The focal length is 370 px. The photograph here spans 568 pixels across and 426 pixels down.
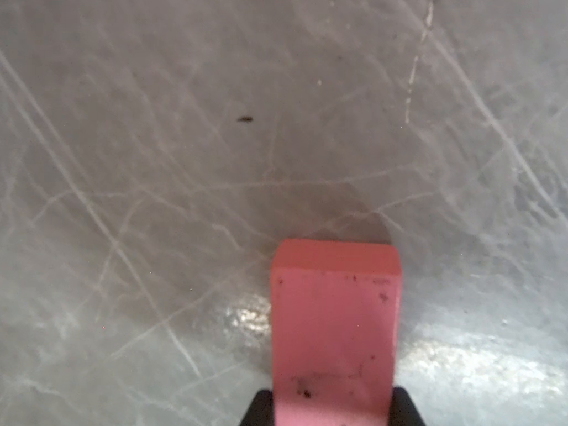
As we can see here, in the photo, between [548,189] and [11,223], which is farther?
[11,223]

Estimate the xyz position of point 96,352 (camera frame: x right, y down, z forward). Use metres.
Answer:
(-0.053, 0.037, 0.117)

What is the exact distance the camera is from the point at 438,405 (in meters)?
0.103

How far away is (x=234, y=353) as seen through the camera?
0.109m

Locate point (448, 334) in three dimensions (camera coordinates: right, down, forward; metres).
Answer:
(0.044, 0.030, 0.095)

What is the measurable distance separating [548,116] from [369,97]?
0.130ft

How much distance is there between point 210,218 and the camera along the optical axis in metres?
0.097

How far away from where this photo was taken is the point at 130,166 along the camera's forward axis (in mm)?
96

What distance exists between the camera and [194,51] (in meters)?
0.085

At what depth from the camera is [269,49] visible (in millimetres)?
82

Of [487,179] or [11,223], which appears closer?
[487,179]

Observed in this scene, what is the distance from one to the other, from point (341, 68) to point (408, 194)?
31mm

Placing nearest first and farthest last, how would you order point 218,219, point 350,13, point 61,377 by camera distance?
point 350,13 < point 218,219 < point 61,377

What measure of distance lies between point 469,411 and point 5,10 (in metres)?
0.149

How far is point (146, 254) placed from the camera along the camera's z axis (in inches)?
4.07

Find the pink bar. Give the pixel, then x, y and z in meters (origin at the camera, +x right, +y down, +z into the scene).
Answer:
[334,320], at (0.012, 0.022, 0.083)

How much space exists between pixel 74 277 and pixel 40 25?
5.9 cm

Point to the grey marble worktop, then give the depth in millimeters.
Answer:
[44, 102], 95 millimeters

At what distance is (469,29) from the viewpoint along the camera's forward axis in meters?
0.072
